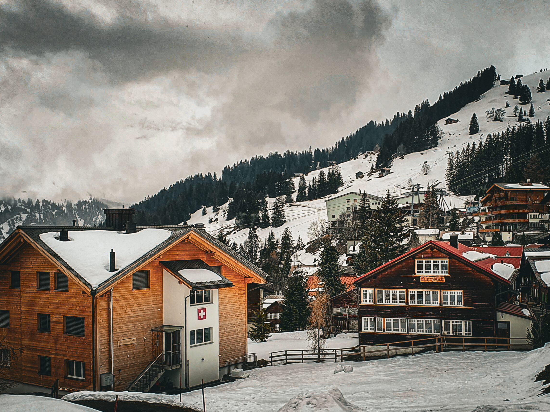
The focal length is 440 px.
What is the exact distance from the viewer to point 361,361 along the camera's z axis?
98.8ft

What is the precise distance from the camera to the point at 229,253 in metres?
27.6

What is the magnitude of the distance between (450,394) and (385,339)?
57.6 feet

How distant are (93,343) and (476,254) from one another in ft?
104

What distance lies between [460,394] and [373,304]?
715 inches

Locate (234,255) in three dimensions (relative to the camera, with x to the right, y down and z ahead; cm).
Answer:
(-260, 317, 2773)

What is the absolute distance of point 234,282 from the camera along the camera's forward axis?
2849 centimetres

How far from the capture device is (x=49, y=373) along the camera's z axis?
23.3 metres

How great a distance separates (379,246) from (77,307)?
39.5m

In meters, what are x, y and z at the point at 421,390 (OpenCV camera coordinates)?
(6.60, 8.34, 19.82)

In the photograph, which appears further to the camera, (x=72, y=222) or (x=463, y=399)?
(x=72, y=222)

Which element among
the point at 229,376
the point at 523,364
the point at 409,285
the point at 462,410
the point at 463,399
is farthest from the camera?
the point at 409,285

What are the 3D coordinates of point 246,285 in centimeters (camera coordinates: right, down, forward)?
(-194, 532, 2917)

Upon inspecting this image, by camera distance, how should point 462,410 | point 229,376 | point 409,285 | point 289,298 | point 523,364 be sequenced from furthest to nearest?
1. point 289,298
2. point 409,285
3. point 229,376
4. point 523,364
5. point 462,410

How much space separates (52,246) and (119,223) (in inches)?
241

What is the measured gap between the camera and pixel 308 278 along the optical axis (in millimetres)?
77333

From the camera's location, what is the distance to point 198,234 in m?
26.2

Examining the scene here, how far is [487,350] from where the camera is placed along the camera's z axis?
30.5 meters

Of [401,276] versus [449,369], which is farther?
[401,276]

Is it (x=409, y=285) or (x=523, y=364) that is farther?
(x=409, y=285)

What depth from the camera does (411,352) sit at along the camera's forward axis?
3111cm

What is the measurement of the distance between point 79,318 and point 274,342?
88.6 feet

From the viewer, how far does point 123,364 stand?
2249cm
